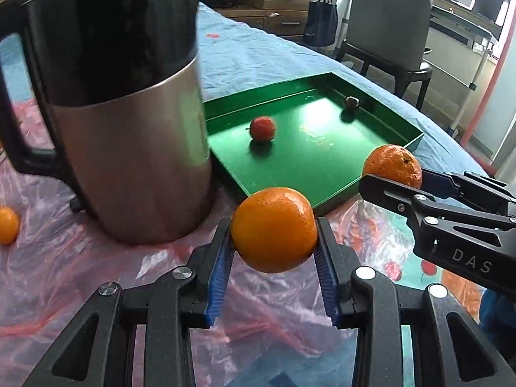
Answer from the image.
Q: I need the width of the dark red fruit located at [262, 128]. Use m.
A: 0.03 meters
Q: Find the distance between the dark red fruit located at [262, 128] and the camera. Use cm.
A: 32 centimeters
